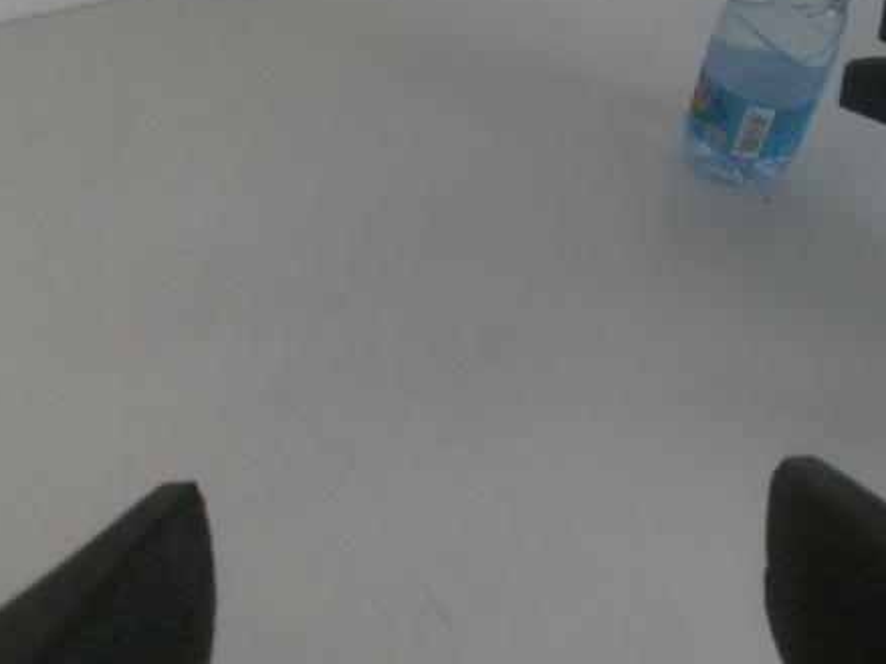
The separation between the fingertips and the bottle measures 15.5 in.
